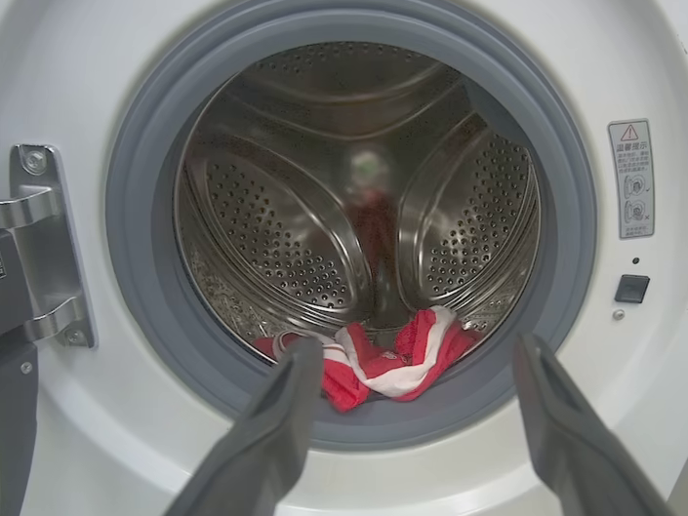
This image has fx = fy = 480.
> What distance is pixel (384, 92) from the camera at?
around 631mm
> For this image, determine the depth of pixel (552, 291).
around 337mm
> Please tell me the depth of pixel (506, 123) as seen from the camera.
around 318mm
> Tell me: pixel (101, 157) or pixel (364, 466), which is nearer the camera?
pixel (101, 157)
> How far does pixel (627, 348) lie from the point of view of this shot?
around 349mm
